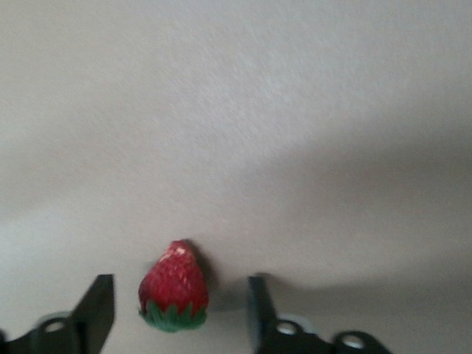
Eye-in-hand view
Input: I'm about to grab the small red strawberry @ (x=171, y=290). How wide is it? Use mm.
Output: 30
